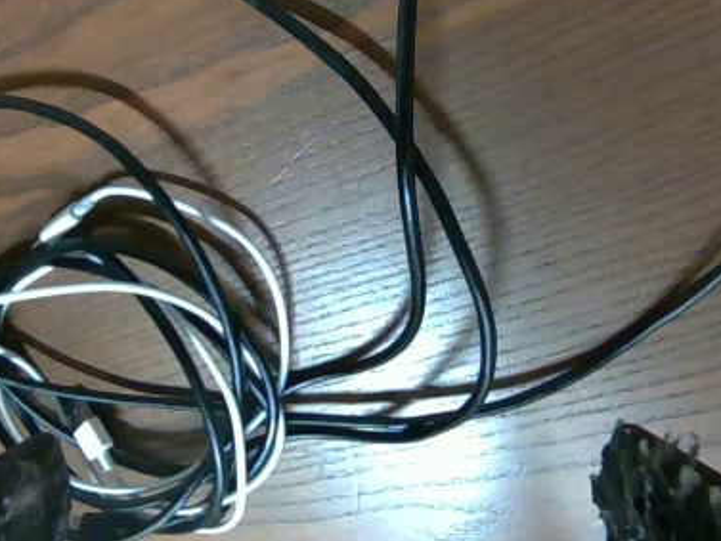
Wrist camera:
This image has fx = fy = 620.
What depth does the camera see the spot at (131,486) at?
From the lens, the spot at (131,486) is about 27 cm away.
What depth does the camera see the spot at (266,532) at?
From the lens, the spot at (266,532) is about 27 cm away.
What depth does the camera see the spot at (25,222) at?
From the lens, the spot at (25,222) is about 23 cm away.
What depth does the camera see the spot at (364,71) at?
From the lens, the spot at (364,71) is about 19 cm away.
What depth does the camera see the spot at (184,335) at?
From the lens, the spot at (184,335) is about 23 cm away.
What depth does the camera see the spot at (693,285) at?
From the lens, the spot at (693,285) is about 20 cm away.
